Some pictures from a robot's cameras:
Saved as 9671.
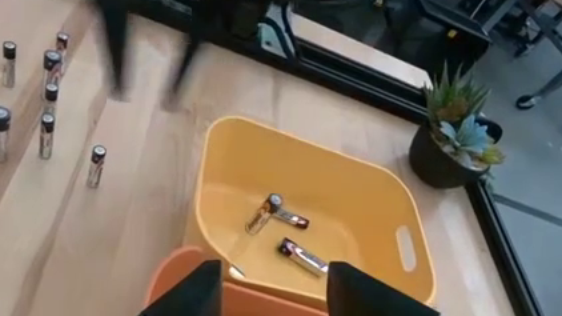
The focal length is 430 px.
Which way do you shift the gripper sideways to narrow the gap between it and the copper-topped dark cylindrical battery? left
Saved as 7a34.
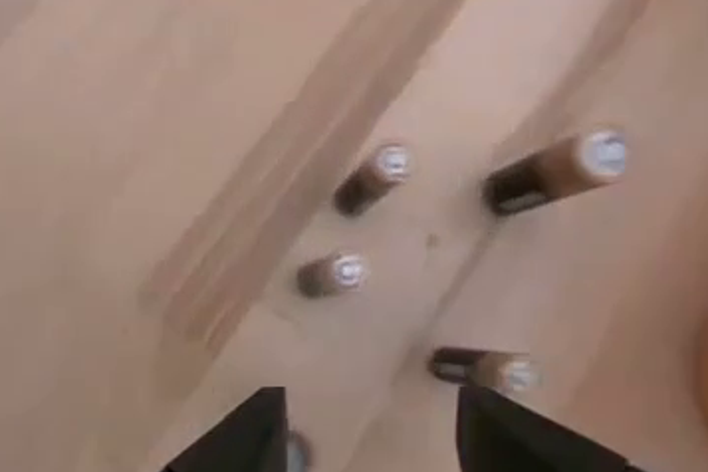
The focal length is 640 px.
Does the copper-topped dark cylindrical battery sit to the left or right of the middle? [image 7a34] right
